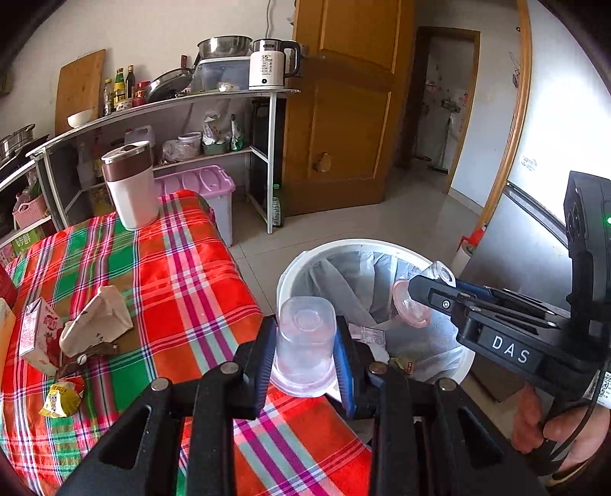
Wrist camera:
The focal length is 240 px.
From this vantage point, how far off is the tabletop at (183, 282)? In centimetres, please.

25 centimetres

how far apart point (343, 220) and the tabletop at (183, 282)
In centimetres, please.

124 centimetres

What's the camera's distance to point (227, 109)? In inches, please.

37 inches

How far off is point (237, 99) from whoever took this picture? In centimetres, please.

103 centimetres

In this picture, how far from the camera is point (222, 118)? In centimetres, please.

93 centimetres

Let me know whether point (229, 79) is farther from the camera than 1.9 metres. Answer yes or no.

No

